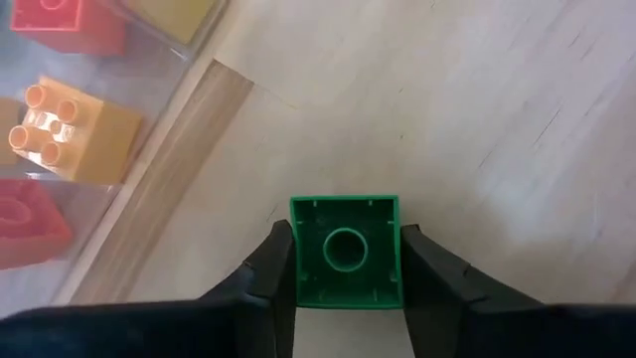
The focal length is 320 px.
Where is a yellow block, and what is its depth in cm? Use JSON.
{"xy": [175, 15], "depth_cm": 11.6}
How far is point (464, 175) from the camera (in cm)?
11.0
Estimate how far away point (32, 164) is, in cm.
14.4
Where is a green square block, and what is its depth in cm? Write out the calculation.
Pixel: (345, 225)
Endpoints: (344, 196), (348, 308)
Size in the image = √((348 − 344)² + (308 − 196)²) = 112 px
Actual size ≈ 3.3 cm
Depth = focal length × actual size ÷ size in the image = 320 × 3.3 ÷ 112 = 9.4 cm
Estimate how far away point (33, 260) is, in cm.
13.1
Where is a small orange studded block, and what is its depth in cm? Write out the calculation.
Pixel: (74, 137)
Endpoints: (58, 174), (88, 95)
Size in the image = √((88 − 58)² + (174 − 95)²) = 85 px
Actual size ≈ 3.1 cm
Depth = focal length × actual size ÷ size in the image = 320 × 3.1 ÷ 85 = 11.7 cm
